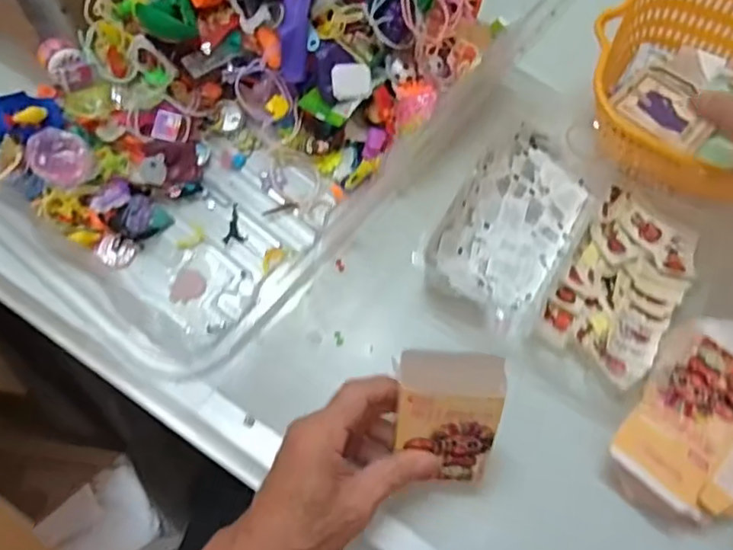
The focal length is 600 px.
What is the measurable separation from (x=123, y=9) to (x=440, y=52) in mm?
281

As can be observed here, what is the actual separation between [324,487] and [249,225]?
9.75 inches

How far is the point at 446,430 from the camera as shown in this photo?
1.303 feet

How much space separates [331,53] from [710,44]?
38.0 cm

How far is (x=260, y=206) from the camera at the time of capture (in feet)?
1.760

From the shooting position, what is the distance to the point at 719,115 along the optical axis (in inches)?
16.29

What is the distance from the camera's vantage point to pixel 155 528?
2.675ft

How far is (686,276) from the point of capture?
0.494 metres

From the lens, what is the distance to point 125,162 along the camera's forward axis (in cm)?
53.9

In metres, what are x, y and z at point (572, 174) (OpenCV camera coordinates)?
(0.190, -0.093, 0.550)

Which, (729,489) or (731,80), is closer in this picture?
(729,489)

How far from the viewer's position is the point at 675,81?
568 millimetres

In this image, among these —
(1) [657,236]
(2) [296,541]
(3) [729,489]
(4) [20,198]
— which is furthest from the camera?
(1) [657,236]

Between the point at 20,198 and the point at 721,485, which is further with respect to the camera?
the point at 20,198

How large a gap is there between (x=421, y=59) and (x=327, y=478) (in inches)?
13.43

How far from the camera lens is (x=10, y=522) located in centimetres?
44.7

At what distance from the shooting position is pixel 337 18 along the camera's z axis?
0.512m

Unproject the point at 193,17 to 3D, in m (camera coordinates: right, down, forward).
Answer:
(-0.145, -0.215, 0.499)

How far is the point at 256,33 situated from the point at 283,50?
0.121ft

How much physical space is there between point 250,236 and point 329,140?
11.4cm

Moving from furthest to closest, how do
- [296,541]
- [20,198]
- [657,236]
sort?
[657,236]
[20,198]
[296,541]

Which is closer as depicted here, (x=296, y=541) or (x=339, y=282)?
(x=296, y=541)

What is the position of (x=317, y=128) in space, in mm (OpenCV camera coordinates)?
(-45, -133, 542)
